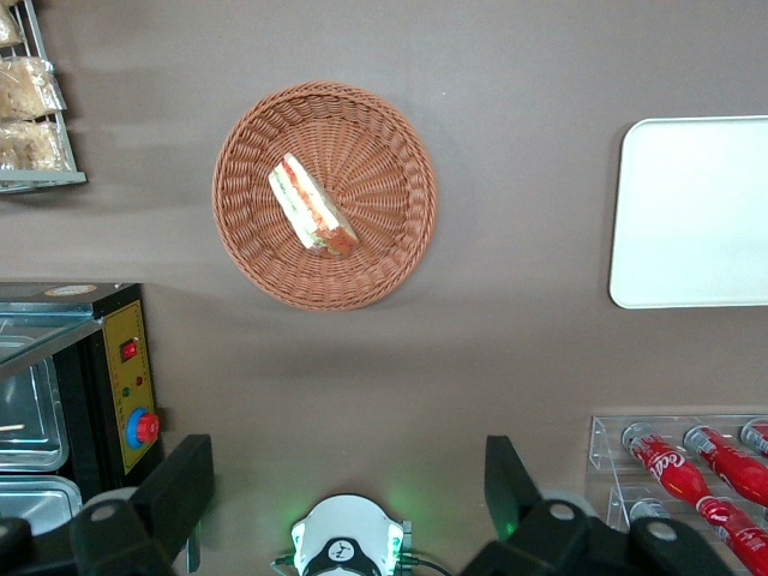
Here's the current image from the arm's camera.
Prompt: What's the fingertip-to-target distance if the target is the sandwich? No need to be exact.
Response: Looks like 17 in.

